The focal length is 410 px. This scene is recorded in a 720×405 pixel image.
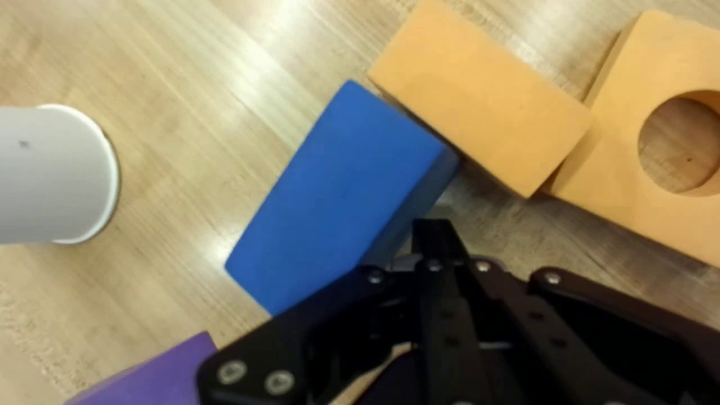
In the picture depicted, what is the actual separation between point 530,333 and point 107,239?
23.5 centimetres

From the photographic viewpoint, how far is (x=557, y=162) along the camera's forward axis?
0.496ft

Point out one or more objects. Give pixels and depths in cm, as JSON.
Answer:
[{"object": "purple block", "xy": [172, 374], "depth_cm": 21.0}, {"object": "blue block", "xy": [332, 197], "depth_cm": 10.8}, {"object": "yellow arch block", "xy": [480, 96], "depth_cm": 15.7}]

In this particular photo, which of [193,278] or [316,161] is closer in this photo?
[316,161]

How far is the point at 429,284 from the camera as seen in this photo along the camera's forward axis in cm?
11.4

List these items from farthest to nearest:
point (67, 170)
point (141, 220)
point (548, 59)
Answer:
point (141, 220), point (67, 170), point (548, 59)

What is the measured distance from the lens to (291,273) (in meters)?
0.113

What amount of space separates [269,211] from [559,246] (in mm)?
136

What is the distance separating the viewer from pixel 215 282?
22.2cm

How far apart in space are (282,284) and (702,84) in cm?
16.6

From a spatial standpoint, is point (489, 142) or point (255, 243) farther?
point (489, 142)

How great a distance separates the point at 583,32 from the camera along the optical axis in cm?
18.0

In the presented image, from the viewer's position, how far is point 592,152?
0.163 meters

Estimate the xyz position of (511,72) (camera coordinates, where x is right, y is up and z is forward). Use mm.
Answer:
(56, 48, 154)

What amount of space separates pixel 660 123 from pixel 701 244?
5.1 cm

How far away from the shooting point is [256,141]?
8.43 inches

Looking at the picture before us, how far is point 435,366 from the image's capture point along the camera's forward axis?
3.04 inches

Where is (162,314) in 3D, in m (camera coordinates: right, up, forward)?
(-0.111, -0.063, 0.231)
